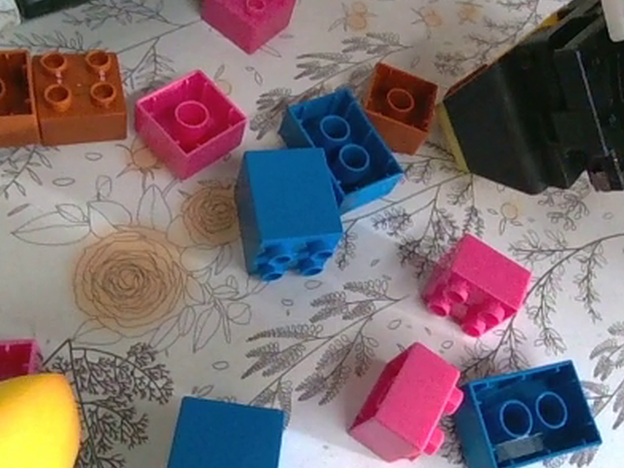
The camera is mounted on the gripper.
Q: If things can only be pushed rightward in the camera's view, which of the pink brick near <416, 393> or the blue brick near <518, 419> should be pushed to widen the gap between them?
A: The blue brick.
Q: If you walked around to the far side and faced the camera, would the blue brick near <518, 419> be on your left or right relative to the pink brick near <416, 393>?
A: Left.
